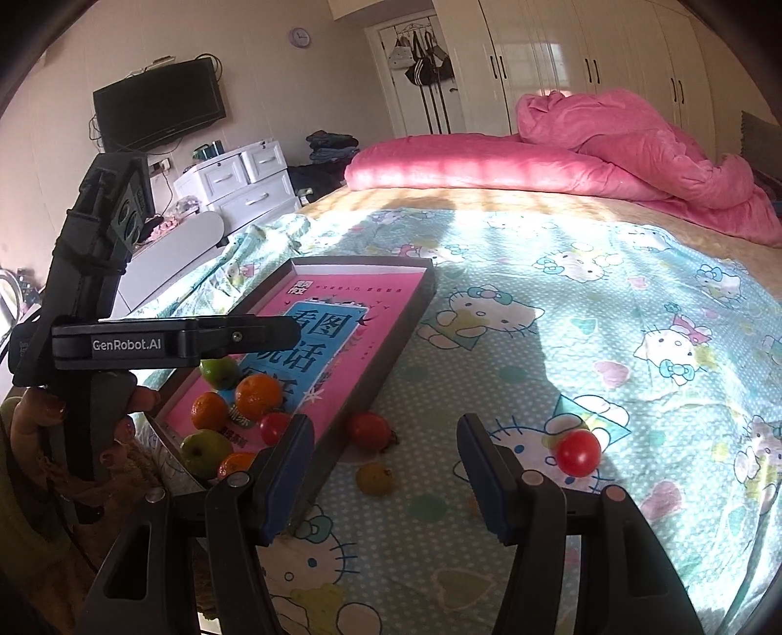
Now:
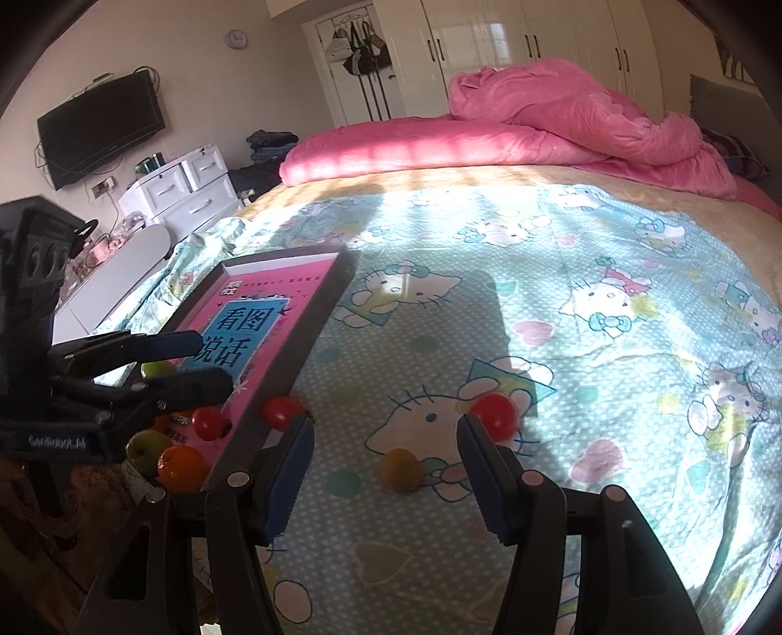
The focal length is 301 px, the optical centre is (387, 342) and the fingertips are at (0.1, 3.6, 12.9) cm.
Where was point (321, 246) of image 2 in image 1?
[403, 258]
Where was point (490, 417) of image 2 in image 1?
[574, 453]
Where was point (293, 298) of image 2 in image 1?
[372, 308]
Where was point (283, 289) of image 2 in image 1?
[361, 297]
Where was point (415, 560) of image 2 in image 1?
[497, 587]
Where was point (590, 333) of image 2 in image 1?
[660, 379]
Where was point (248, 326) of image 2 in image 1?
[322, 330]
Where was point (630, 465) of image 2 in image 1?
[686, 506]
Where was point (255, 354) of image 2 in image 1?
[331, 363]
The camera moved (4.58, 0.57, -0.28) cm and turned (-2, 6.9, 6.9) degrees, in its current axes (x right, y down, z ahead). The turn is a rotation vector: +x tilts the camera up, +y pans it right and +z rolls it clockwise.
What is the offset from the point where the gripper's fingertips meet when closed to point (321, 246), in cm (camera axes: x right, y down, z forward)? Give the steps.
Same point in image 1: (403, 258)
Lens distortion: too large to triangulate
Estimated depth ≈ 33.8 cm
Right of the camera ≈ -7.8 cm
Down from the camera ≈ -11.3 cm
From the fingertips = (right, down, depth) - fingertips = (-7.8, -11.3, 33.8) - (0.1, 3.6, 12.9) = (-7.9, -14.9, 20.9) cm
Between the fingers? no
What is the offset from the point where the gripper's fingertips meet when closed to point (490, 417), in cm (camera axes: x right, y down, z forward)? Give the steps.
Same point in image 1: (574, 453)
Lens distortion: too large to triangulate
Estimated depth ≈ 16.9 cm
Right of the camera ≈ 6.2 cm
Down from the camera ≈ 4.5 cm
From the fingertips = (right, down, depth) - fingertips = (6.2, 4.5, 16.9) - (0.1, 3.6, 12.9) = (6.1, 0.9, 4.0) cm
Between the fingers? no
